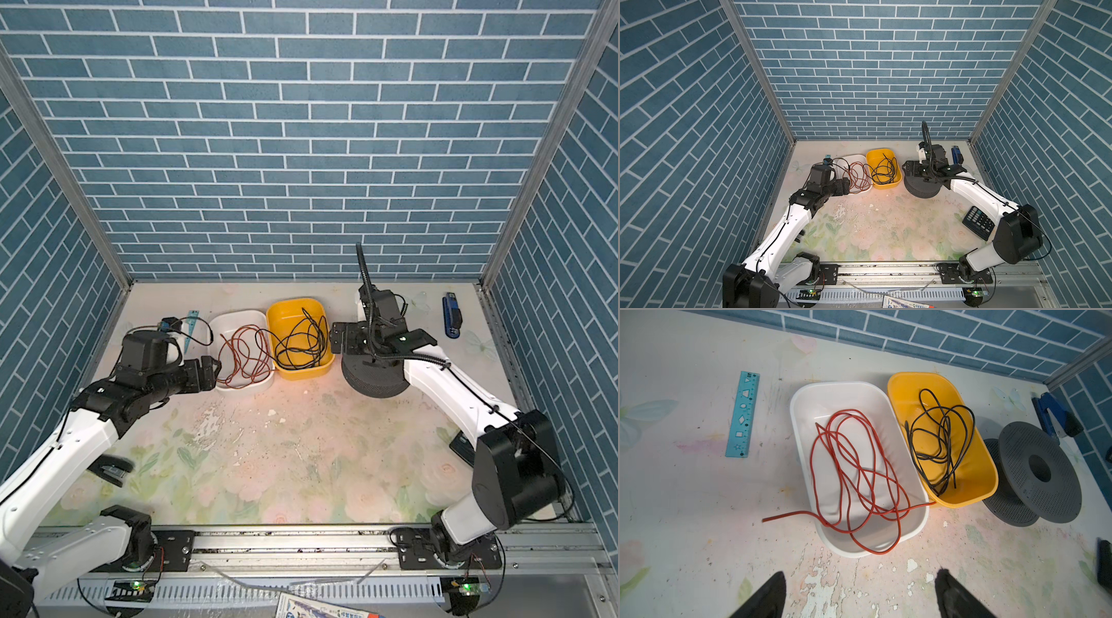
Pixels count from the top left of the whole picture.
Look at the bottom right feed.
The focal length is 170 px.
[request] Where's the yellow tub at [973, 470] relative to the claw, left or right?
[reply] right
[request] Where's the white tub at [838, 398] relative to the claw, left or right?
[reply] left
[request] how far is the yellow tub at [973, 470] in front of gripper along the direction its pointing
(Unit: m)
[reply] 0.257 meters
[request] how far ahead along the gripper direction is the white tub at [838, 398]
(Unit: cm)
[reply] 27.6 centimeters
